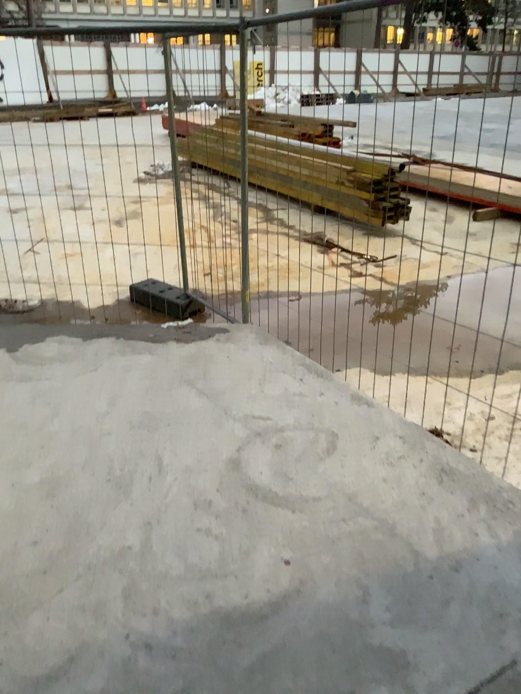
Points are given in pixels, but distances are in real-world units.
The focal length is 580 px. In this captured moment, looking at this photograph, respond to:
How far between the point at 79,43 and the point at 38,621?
9.38 ft

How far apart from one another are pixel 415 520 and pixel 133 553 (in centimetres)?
96

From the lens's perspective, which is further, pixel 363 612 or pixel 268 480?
pixel 268 480

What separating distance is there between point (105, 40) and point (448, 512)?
2924 millimetres

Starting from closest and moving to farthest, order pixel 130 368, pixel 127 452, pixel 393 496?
1. pixel 393 496
2. pixel 127 452
3. pixel 130 368

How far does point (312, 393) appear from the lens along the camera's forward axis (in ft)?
9.47

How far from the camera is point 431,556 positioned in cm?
182

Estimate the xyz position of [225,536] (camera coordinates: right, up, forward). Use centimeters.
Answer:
(-12, -67, 195)

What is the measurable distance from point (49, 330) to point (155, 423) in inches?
60.9

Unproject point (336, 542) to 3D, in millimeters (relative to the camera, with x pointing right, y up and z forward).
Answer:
(254, -669, 1897)

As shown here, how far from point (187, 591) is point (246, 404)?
1.17 m

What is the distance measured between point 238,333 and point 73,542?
1903mm

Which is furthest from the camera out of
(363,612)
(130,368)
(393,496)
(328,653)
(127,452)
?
(130,368)

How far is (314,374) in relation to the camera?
3084 mm

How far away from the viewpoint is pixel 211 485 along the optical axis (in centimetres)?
222

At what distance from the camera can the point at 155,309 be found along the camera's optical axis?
3.86m

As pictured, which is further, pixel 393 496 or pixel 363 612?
pixel 393 496

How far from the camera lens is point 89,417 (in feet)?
9.00

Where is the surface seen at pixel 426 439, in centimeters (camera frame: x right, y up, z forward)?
(70, -42, 243)

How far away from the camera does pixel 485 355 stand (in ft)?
11.7

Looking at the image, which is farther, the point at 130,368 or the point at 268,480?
the point at 130,368

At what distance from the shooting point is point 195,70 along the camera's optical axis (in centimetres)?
341

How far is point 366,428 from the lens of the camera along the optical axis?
2.55 m
